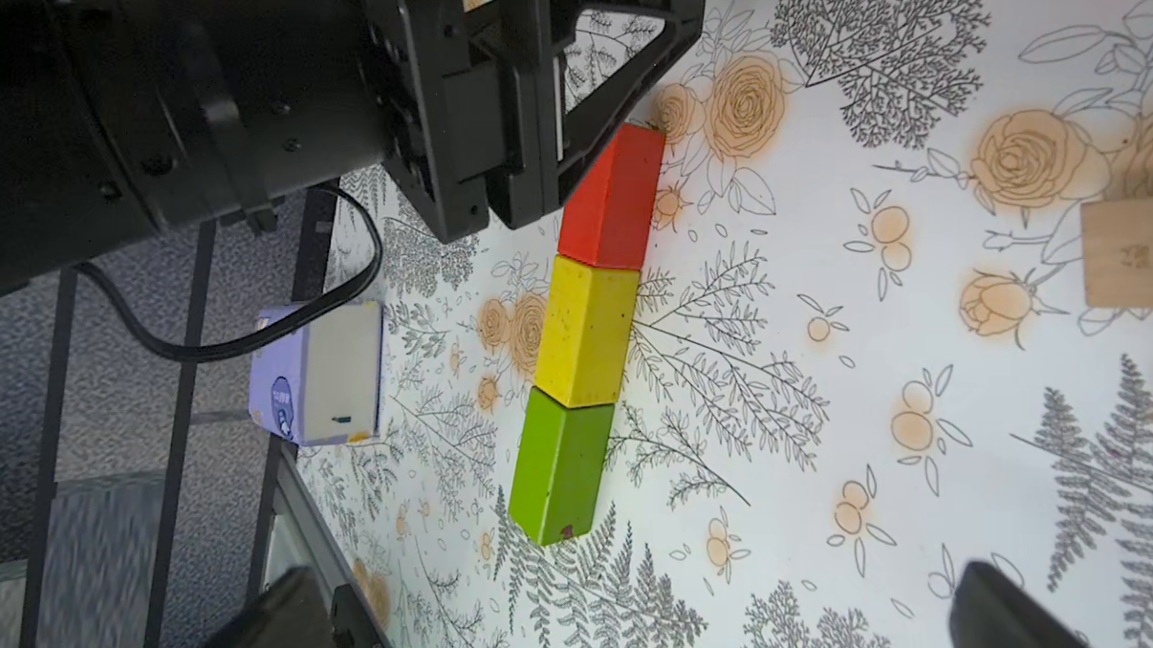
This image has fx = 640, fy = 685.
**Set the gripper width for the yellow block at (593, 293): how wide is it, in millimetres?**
39

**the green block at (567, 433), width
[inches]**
1.6

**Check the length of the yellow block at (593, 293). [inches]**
2.3

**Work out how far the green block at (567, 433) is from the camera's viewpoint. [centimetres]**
28.9

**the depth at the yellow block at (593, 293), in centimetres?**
28.2

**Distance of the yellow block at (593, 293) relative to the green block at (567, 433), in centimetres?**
6.1

